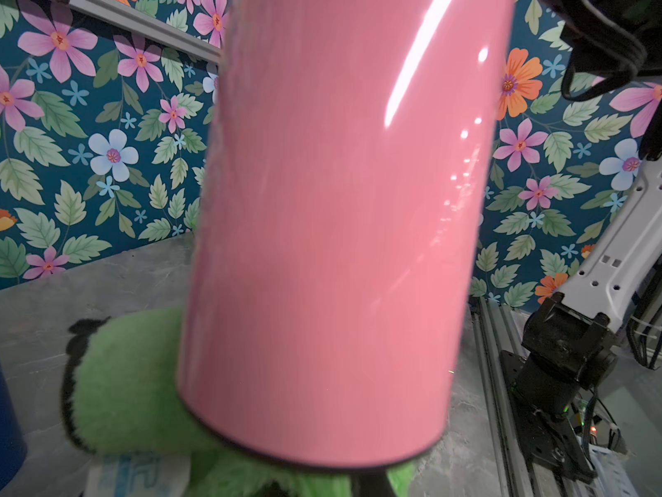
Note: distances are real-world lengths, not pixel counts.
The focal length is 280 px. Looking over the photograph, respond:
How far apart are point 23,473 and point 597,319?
0.583 m

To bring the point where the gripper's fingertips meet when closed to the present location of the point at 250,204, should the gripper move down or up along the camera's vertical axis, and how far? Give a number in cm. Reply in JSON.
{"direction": "up", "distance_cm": 5.9}

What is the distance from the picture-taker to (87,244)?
1.760 ft

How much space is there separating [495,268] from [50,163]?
2.865 feet

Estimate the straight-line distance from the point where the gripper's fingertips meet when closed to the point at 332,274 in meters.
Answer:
0.064

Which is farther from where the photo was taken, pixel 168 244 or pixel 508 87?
pixel 168 244

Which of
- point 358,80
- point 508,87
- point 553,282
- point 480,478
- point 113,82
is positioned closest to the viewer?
point 358,80

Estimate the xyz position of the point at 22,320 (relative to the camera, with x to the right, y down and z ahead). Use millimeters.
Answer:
(-417, 91, 382)

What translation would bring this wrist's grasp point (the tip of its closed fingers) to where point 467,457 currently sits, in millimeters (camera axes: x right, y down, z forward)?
(158, 179, 226)

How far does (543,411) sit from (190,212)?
0.807 metres

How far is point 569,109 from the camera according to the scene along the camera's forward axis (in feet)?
1.718

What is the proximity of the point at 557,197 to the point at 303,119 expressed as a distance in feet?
2.321

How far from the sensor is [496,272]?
641mm

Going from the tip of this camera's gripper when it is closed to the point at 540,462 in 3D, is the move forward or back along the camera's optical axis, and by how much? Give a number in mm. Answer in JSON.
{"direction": "back", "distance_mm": 34}

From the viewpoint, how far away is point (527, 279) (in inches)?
24.61

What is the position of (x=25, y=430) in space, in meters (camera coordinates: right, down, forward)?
(-0.288, 0.161, 0.266)

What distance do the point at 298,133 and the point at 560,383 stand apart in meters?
0.462

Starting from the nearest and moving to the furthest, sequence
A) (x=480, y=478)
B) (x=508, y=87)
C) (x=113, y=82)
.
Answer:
(x=480, y=478) → (x=113, y=82) → (x=508, y=87)

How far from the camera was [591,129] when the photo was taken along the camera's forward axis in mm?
522

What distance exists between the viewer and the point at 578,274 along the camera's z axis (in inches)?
13.29

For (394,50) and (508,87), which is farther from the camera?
(508,87)

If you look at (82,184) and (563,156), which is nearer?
(82,184)

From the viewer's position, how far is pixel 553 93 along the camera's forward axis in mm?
524

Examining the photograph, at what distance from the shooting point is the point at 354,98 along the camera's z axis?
4.9cm

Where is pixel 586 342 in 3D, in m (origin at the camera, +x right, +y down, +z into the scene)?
(0.300, 0.103, 0.318)

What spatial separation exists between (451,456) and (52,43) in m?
0.756

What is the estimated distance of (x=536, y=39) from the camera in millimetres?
512
